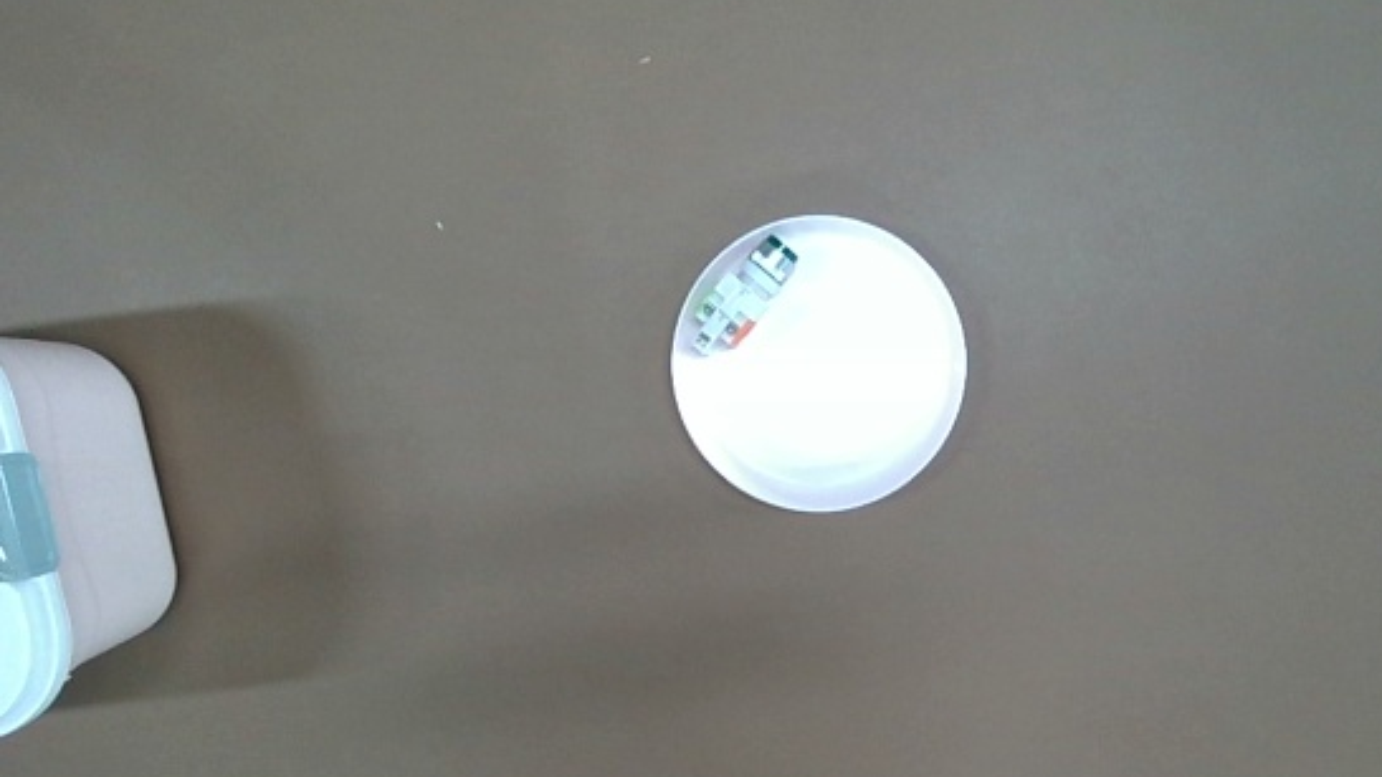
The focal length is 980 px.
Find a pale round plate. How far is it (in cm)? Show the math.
Pixel: (818, 416)
Opposite edges: (672, 363), (965, 363)
Span in pixels = 965 - 672 = 293 px
Real span ≈ 18.4 cm
Distance from the camera = focal length · real span / span in pixels = 980 · 18.4 / 293 = 61.5 cm
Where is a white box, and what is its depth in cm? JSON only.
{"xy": [69, 413], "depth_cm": 56.1}
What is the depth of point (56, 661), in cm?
51.9
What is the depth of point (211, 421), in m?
0.645
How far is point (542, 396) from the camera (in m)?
0.637
